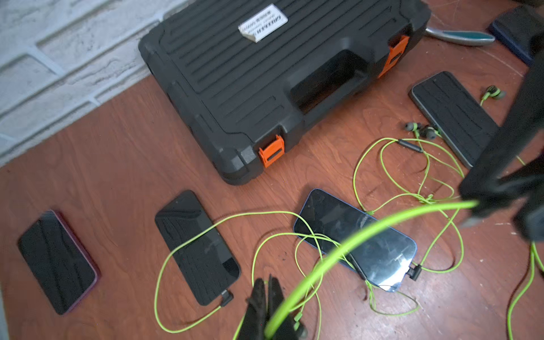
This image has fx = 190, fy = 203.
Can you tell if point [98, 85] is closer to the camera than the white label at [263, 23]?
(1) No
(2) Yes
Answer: 1
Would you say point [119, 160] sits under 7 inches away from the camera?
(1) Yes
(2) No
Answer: 2
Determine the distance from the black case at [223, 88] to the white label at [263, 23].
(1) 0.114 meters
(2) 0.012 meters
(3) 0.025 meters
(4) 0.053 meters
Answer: 1
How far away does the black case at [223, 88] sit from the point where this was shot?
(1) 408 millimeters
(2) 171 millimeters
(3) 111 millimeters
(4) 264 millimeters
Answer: 4
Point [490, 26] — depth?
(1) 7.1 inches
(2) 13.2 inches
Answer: 2
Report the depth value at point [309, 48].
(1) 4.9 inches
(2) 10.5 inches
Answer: 2
